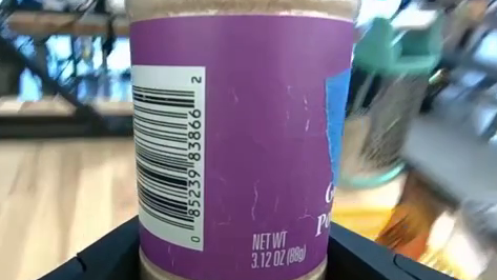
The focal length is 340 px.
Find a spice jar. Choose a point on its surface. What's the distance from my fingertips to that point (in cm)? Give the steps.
Where the fingertips would meet: at (233, 231), depth ≈ 10.9 cm
Spice jar: at (232, 164), depth ≈ 6.2 cm
Ahead = object depth - fingertip depth = 6.2 - 10.9 = -4.7 cm
Right of the fingertips ≈ -0.5 cm
Down from the fingertips ≈ -2.0 cm
Total distance = sqrt(ahead^2 + right^2 + down^2) = sqrt((-4.7)^2 + (-0.5)^2 + (-2.0)^2) = 5.1 cm
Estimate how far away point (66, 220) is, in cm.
41.6
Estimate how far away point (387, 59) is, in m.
0.45
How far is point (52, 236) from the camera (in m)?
0.39
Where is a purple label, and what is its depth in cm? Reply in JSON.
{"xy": [180, 237], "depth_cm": 6.9}
